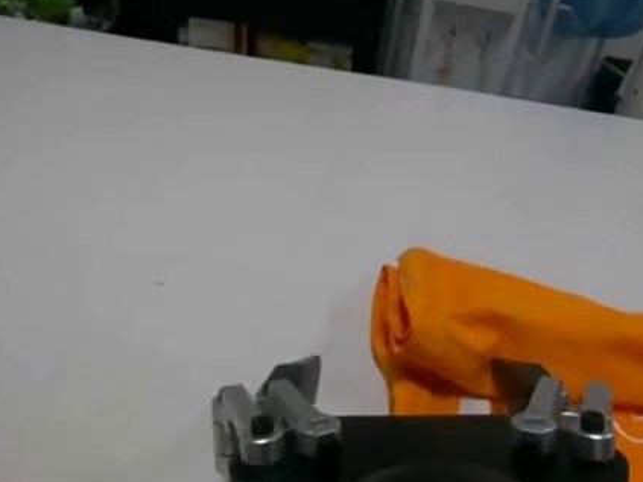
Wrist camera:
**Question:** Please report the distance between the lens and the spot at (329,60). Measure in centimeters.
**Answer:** Estimated at 167.8 cm.

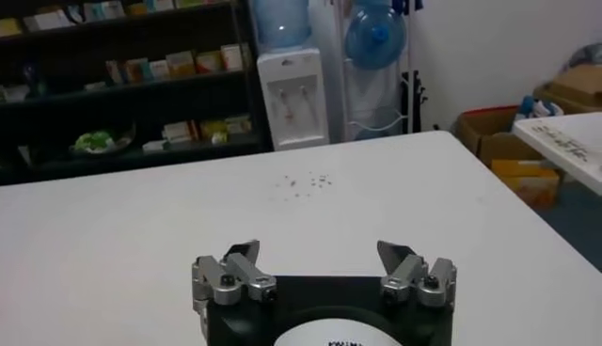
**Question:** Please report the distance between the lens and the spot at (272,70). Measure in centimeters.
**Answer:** Estimated at 145.6 cm.

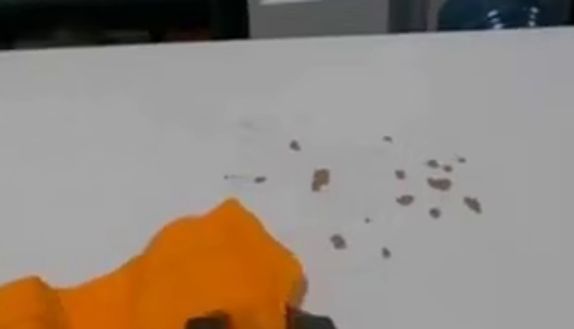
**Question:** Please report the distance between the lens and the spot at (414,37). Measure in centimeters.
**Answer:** Estimated at 42.0 cm.

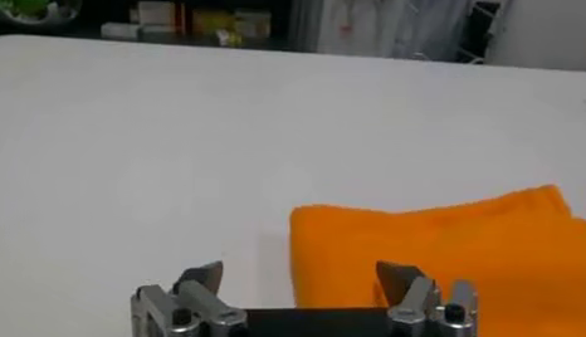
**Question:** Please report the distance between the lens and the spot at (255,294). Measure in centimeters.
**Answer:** Estimated at 27.1 cm.

